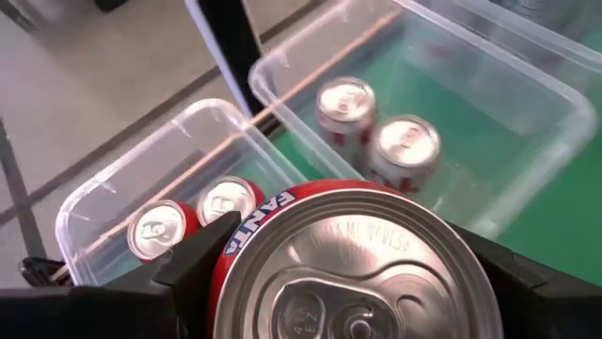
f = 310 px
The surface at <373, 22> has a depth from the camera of 35.4 cm.
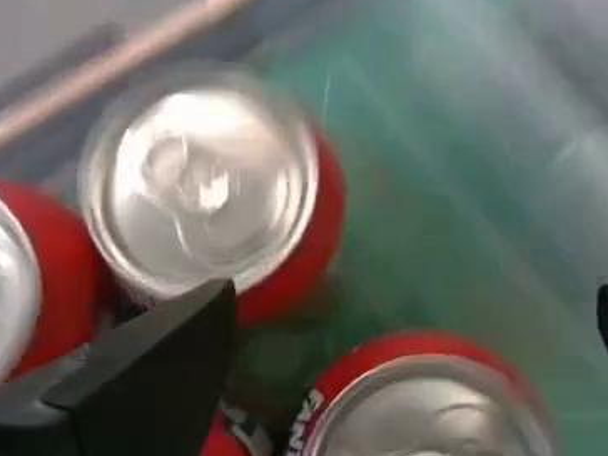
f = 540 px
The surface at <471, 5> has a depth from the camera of 25.4 cm.
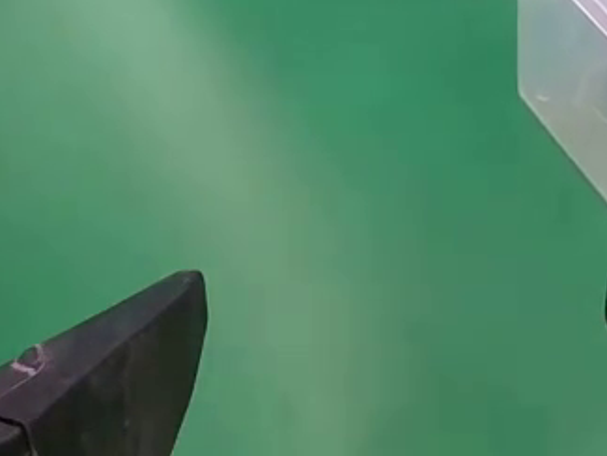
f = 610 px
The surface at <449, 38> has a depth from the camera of 33.5 cm.
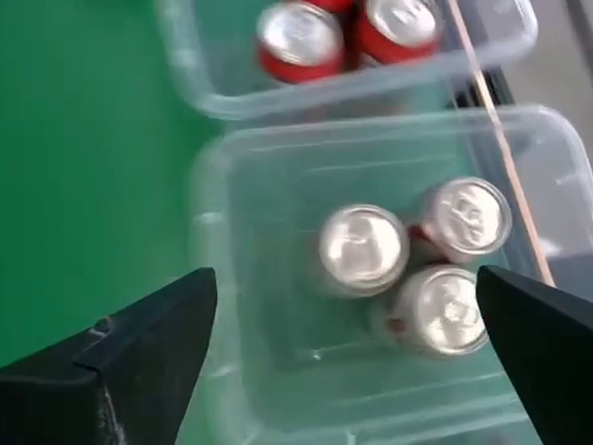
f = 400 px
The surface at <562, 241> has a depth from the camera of 26.6 cm.
